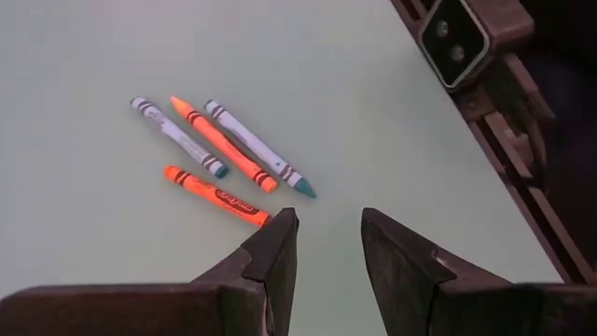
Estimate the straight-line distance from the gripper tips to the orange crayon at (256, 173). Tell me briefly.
approx 3.2 inches

